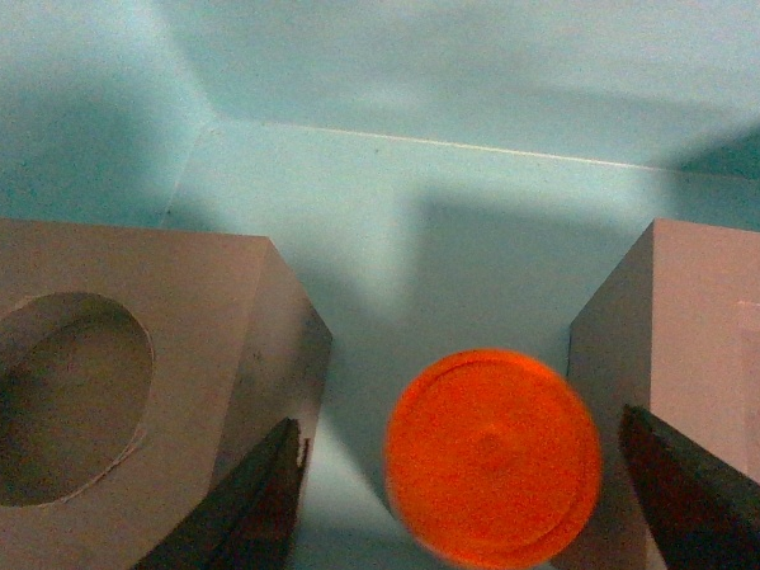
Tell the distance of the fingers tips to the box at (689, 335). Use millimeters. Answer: The box at (689, 335) is 63 millimeters away.
